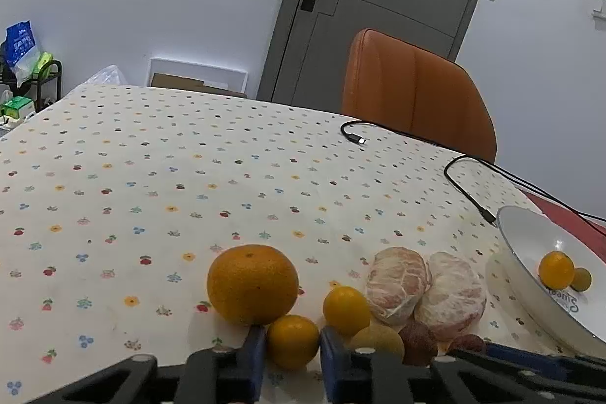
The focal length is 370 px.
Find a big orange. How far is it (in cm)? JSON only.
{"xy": [253, 282], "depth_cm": 16.3}
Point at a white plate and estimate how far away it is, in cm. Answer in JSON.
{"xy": [603, 315], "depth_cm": 27.8}
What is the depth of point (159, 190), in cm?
25.6
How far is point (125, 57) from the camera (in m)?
1.418
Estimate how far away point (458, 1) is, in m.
1.377
